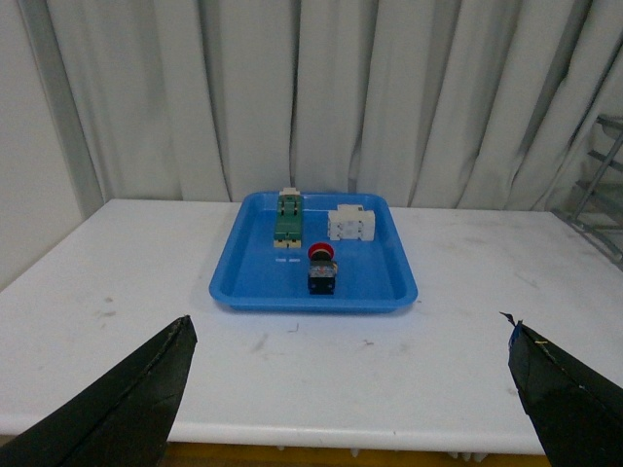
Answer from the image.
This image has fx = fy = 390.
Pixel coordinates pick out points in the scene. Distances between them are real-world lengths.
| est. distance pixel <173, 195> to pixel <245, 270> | 28.5 centimetres. |
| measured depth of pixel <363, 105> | 64.8 centimetres. |
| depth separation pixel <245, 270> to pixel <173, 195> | 18.6 centimetres. |
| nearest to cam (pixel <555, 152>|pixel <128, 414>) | Pixel <128, 414>. |
